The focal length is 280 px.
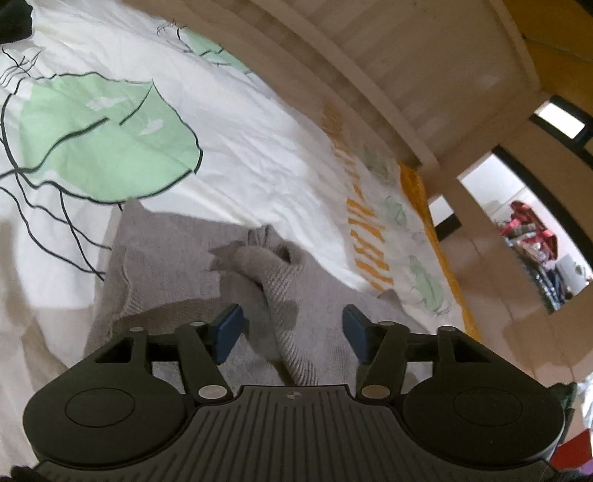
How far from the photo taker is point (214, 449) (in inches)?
1.64

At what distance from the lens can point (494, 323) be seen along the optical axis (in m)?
0.668

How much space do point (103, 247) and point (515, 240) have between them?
1587 mm

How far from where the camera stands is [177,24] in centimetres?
46.9

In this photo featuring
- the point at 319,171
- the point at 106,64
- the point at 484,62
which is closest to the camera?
the point at 106,64

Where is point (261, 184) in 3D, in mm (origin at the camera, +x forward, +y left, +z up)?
(337, 39, 78)

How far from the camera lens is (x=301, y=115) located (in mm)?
623

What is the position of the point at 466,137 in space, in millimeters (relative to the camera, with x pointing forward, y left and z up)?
(1030, -811, 514)

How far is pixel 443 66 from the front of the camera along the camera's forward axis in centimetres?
82.3

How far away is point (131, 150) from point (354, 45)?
0.966 m

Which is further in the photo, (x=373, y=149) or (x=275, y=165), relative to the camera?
(x=373, y=149)

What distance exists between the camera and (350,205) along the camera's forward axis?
0.505 meters

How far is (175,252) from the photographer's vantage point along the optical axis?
158 millimetres

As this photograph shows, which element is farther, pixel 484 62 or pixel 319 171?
pixel 484 62

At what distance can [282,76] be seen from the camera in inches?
27.96

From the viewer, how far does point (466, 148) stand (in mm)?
1014

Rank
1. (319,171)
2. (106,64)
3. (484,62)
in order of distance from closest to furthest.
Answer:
(106,64), (319,171), (484,62)

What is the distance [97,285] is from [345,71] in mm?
1024

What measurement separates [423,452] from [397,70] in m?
1.167

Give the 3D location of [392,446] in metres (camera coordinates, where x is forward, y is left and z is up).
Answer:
(0.042, -0.020, -0.040)

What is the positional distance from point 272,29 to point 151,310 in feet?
3.335

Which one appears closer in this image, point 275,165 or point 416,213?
point 275,165

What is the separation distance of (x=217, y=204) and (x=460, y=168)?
1.154m
